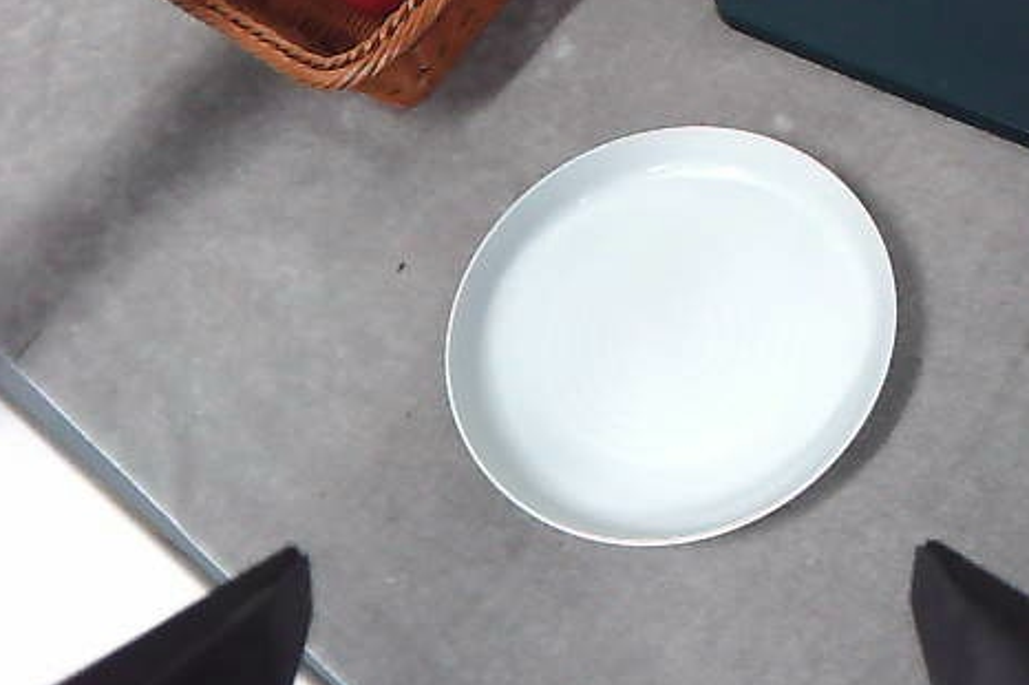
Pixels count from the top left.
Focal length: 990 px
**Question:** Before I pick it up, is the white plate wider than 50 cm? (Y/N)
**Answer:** N.

